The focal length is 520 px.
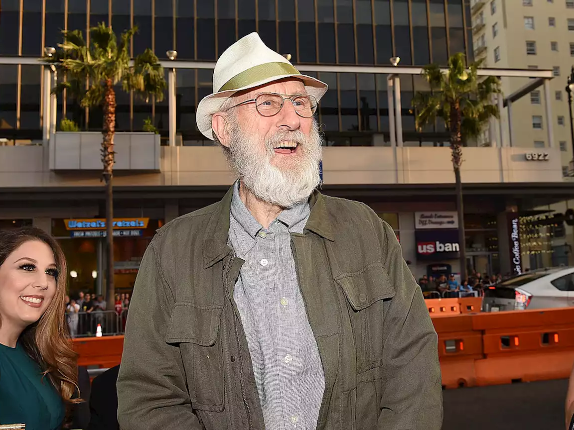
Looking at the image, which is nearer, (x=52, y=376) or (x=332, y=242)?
(x=332, y=242)

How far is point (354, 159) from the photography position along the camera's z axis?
2412 centimetres

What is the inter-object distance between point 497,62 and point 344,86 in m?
41.9

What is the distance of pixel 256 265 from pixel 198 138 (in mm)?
22700

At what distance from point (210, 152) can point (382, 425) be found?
71.5 feet

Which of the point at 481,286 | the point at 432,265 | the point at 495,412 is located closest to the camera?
the point at 495,412

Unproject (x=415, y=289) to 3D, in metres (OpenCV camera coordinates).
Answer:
(0.52, 0.30, 2.11)

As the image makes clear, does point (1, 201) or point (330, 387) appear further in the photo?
point (1, 201)

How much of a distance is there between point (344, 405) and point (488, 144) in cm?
3523

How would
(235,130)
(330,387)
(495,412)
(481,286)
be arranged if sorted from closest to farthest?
1. (330,387)
2. (235,130)
3. (495,412)
4. (481,286)

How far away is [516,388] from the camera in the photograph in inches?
274

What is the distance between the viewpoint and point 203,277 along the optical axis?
208cm

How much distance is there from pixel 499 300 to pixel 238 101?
986cm

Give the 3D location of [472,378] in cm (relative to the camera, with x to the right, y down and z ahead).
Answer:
(261, 231, 731)

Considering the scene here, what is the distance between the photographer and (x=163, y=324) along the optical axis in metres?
2.03

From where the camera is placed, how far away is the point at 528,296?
10256 mm

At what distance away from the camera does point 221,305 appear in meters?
2.02

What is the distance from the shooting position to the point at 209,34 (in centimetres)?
2778

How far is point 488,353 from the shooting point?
294 inches

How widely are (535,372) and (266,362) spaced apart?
6848 mm

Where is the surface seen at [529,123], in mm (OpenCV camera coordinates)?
(26814, -10116, 57428)

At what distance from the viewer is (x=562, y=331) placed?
783 centimetres

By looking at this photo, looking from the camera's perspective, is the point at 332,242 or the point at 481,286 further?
the point at 481,286
